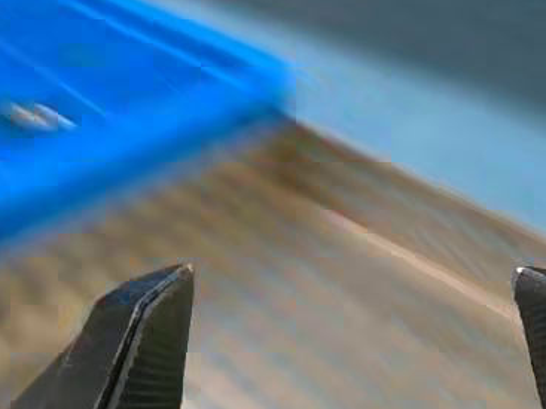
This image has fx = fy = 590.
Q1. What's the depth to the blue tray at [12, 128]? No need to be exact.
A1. About 289 millimeters.

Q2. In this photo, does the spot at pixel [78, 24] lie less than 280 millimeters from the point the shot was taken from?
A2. No.

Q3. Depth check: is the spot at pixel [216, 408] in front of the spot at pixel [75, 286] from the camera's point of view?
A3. Yes.

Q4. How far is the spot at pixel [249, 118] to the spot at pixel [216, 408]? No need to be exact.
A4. About 141 millimeters.

